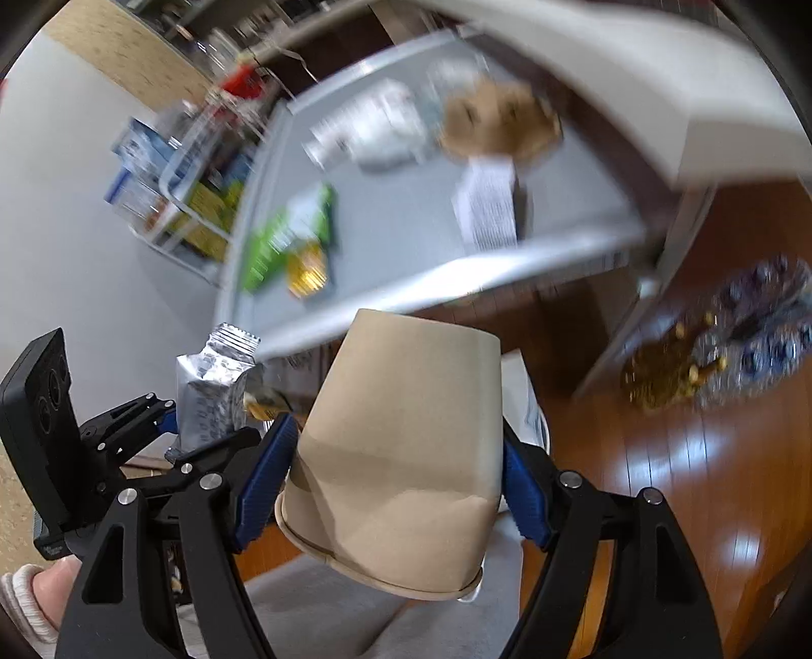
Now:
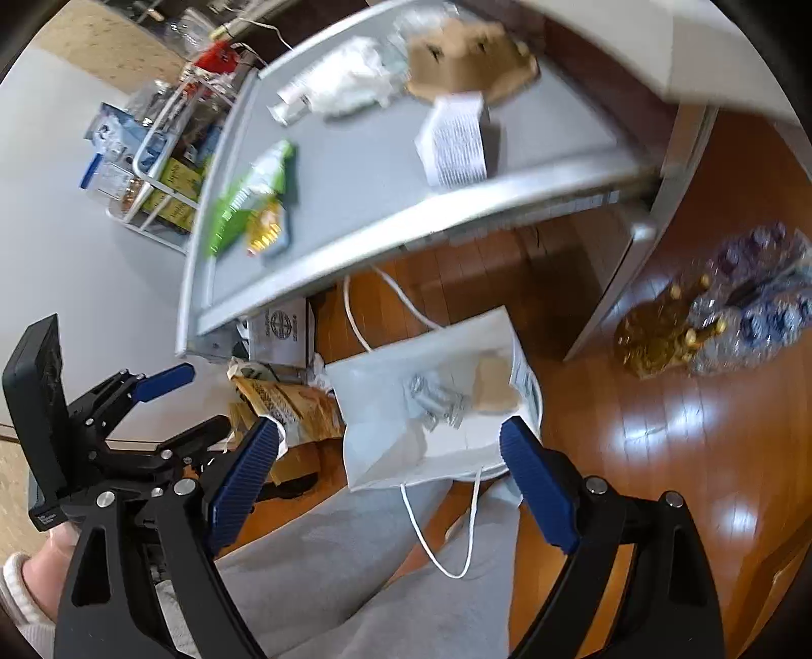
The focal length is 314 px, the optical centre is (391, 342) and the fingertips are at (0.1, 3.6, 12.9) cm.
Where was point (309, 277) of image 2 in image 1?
[350, 321]
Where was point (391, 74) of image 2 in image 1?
[425, 126]
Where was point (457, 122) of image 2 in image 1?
[491, 188]
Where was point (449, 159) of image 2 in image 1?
[484, 222]
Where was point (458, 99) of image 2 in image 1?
[491, 163]
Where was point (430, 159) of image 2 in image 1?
[466, 221]
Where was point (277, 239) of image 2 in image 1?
[320, 283]
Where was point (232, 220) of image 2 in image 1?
[273, 260]
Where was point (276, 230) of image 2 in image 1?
[319, 274]
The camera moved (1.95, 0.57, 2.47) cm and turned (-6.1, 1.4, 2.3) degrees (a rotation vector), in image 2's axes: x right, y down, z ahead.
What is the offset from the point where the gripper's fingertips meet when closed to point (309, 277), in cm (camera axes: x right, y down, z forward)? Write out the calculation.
Same point in image 1: (350, 321)
Lens distortion: too large to triangulate
Depth by eye ≈ 19.4 cm
Right of the camera ≈ -5.3 cm
Down from the camera ≈ -4.2 cm
Offset = (right, down, depth) − fingertips = (-5.3, -4.2, 19.4) − (0.1, 3.6, 12.9) = (-5.4, -7.8, 6.5) cm
Would the fingertips close on that exact spot? no
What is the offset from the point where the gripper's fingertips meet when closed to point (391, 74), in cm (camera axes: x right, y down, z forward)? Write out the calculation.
Same point in image 1: (425, 126)
Lens distortion: too large to triangulate
Depth by eye ≈ 19.0 cm
Right of the camera ≈ 0.0 cm
Down from the camera ≈ -22.4 cm
Offset = (right, down, depth) − fingertips = (0.0, -22.4, 19.0) − (0.1, 3.6, 12.9) = (-0.1, -26.0, 6.1) cm
Would the fingertips close on that exact spot? no
